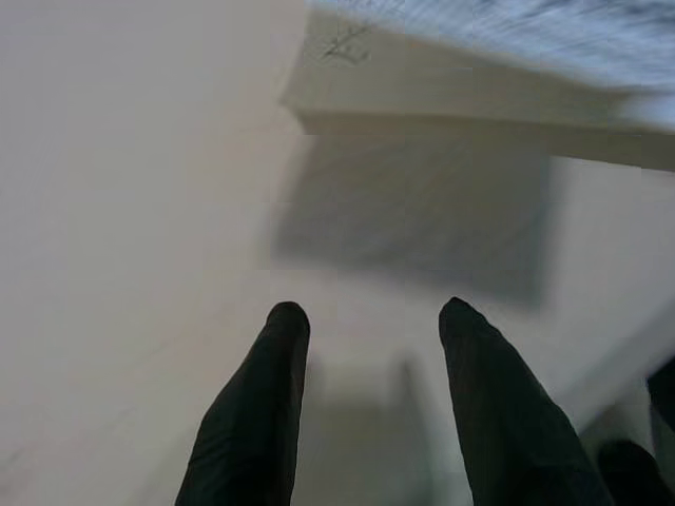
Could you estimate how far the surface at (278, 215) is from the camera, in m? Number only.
0.22
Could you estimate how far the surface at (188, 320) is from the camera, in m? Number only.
0.20
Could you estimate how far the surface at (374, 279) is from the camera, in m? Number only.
0.20
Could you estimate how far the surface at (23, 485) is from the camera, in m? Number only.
0.17
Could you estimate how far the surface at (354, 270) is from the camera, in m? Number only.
0.20
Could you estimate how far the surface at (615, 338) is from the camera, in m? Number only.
0.17
